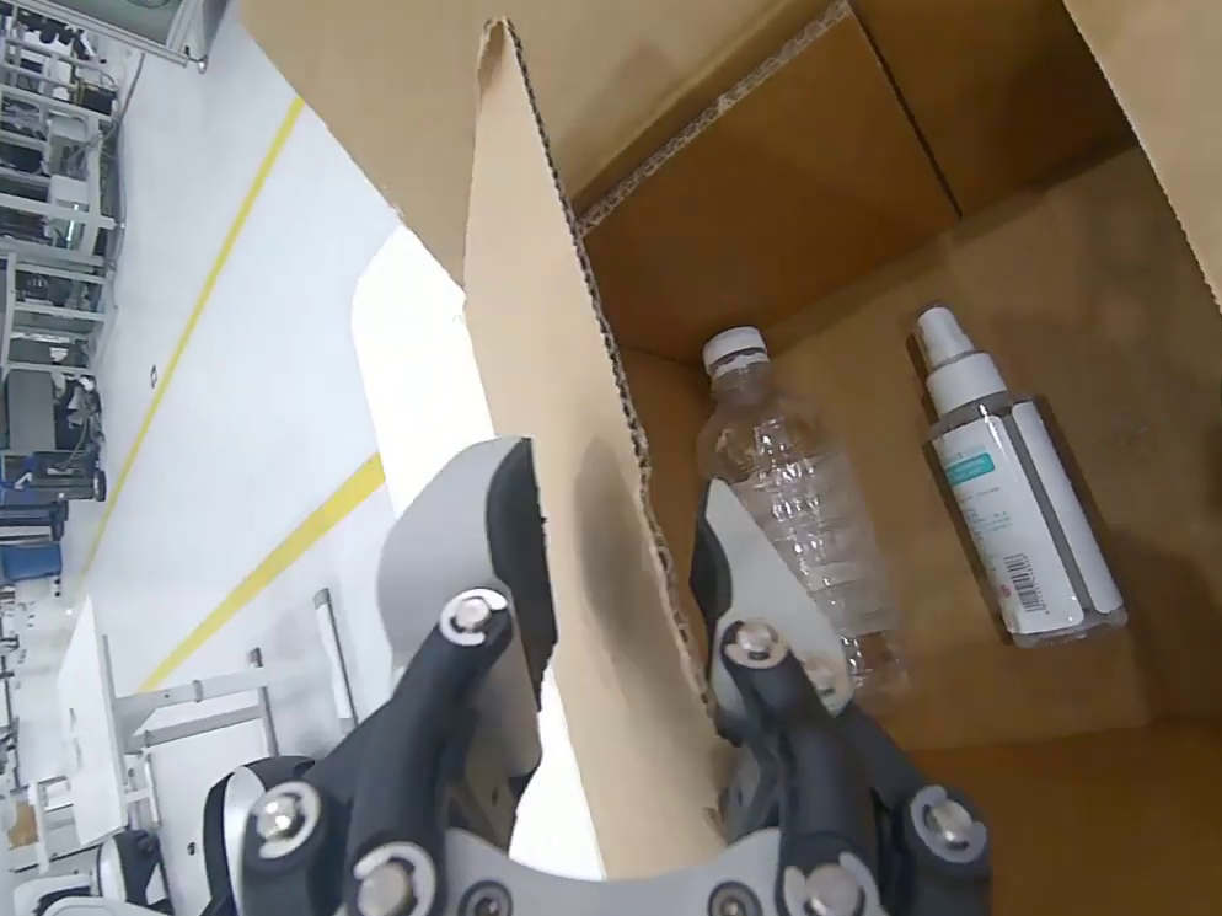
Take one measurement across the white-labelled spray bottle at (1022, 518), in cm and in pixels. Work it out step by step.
Physical span: about 13.8 cm
Opposite edges: (935, 306), (1072, 638)
Apparent span = sqrt((1072 - 935)^2 + (638 - 306)^2) = 359 px
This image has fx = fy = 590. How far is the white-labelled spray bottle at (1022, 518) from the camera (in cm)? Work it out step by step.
Depth = focal length * physical span / apparent span = 590 * 13.8 / 359 = 22.7 cm
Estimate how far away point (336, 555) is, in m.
1.87
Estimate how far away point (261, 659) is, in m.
2.26
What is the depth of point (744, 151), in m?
0.18
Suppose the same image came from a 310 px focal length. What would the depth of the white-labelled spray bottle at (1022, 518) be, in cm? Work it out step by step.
Depth = focal length * physical span / apparent span = 310 * 13.8 / 359 = 11.9 cm
